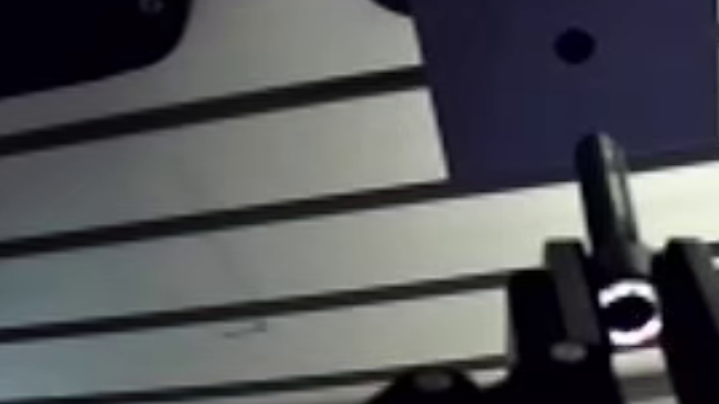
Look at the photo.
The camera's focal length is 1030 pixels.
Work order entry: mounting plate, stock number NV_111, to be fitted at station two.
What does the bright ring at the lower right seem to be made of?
Shiny metal, it seems

Tell me the distance from the viewpoint to the spot at 4,196.
Roughly 0.384 m

the spot at 46,365 vs the point at pixel 605,193, which is further away
The spot at 46,365

Guess how far the spot at 1,234 is from the lens.
Roughly 0.397 m

For the log: distance between the point at pixel 605,193 and the spot at 498,97?
Roughly 0.072 m

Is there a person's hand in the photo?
No

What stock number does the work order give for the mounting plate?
NV_111

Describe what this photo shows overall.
A pale surface crossed by several dark parallel grooves fills most of the view. A dark bluish-purple flat piece with a round dark spot is at the upper right, and another dark object sits in the upper left corner. Black gripper parts reach in from the lower right, holding a slim dark rod-like piece near a shiny ring.

